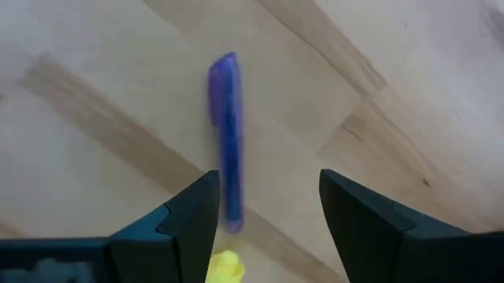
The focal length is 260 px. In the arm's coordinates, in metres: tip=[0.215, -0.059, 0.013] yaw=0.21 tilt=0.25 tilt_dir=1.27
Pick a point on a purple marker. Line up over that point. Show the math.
Purple marker: at (227, 134)
Where the gripper would land: (262, 165)
Gap right in the image ~ -0.019 m
Gap up in the image ~ 0.017 m
Image right, in the arm's axes = (cos(yaw), sin(yaw)) = (cos(0.21), sin(0.21)) = (0.978, 0.208)
Image up, in the arm's axes = (-sin(yaw), cos(yaw)) = (-0.208, 0.978)
Move = gap right * image right + gap up * image up = -0.019 * (0.978, 0.208) + 0.017 * (-0.208, 0.978) = (-0.022, 0.013) m
Goal = tip + move = (0.215, -0.059) + (-0.022, 0.013) = (0.193, -0.046) m
Distance to move = sqrt((-0.022)**2 + 0.013**2) = 0.026 m
Lined up before the move (within 0.02 m)? 0.026 >= 0.02, so no
